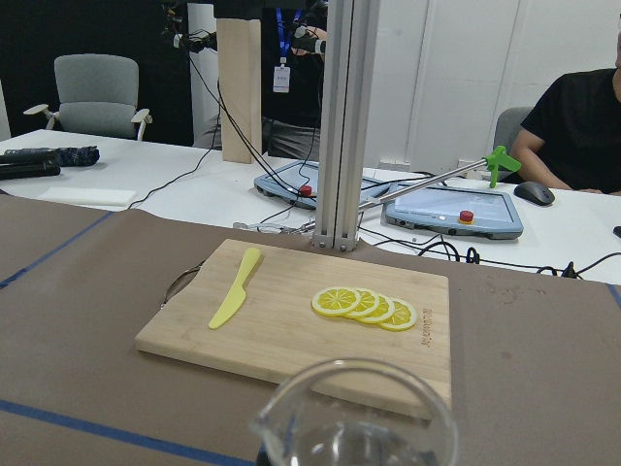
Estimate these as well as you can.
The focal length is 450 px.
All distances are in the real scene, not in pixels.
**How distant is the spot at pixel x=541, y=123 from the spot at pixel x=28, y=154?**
approximately 158.7 cm

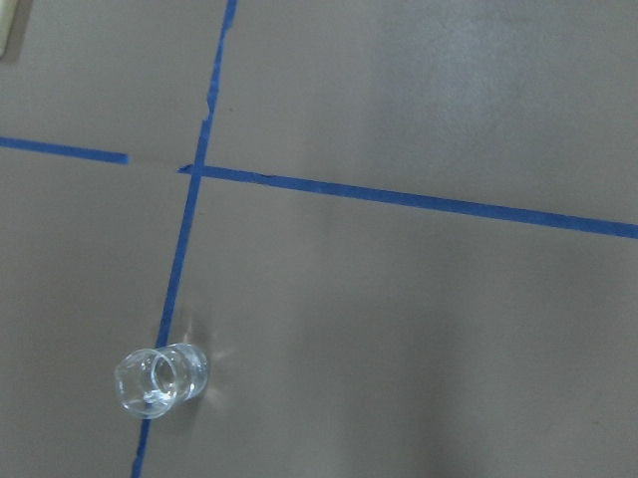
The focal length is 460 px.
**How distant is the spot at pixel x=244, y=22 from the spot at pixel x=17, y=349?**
approximately 36.7 cm

